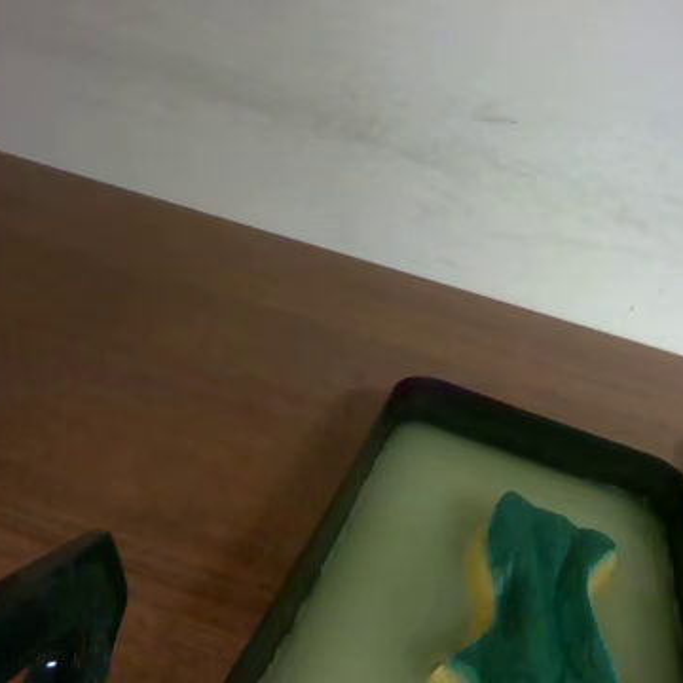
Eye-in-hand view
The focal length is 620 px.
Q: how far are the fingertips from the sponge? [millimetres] 219 millimeters
